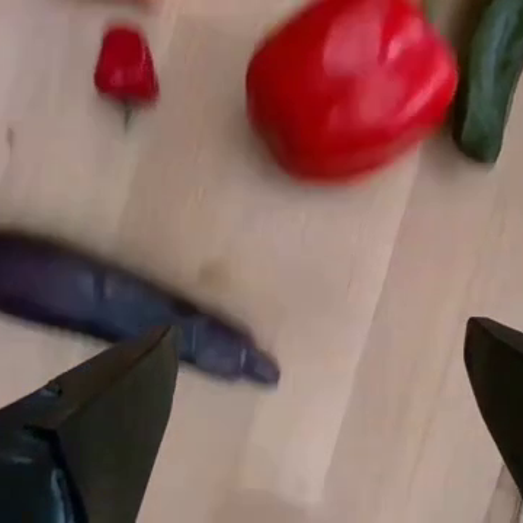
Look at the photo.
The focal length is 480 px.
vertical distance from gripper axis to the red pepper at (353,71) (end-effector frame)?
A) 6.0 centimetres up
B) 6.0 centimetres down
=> A
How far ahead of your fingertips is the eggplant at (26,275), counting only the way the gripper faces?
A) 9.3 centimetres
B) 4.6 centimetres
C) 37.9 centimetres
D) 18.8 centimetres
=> A
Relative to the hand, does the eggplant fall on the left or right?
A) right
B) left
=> B
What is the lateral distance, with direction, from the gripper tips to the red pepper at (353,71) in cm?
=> 1.8 centimetres right
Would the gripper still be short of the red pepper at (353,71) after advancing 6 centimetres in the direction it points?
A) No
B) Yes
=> B
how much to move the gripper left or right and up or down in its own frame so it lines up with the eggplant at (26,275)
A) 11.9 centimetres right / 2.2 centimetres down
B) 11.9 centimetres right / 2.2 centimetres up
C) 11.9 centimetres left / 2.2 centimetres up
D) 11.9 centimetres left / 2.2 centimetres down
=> D
